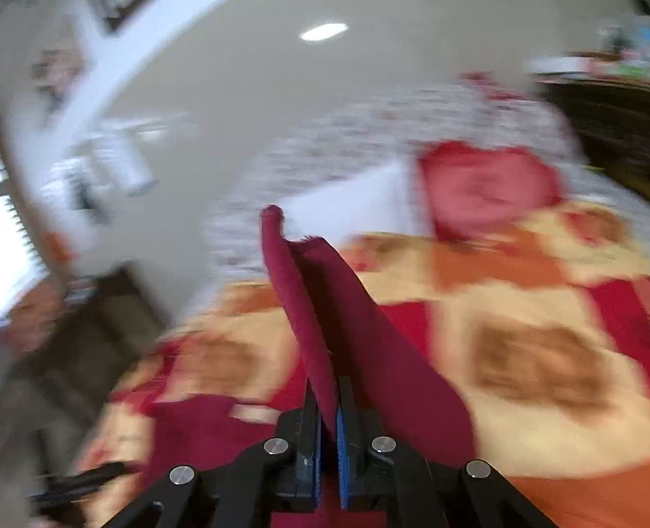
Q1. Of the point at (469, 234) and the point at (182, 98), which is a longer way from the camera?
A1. point at (182, 98)

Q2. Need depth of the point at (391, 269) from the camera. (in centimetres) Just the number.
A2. 54.7

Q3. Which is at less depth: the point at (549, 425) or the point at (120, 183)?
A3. point at (549, 425)

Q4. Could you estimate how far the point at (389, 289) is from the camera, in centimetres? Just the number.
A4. 51.6

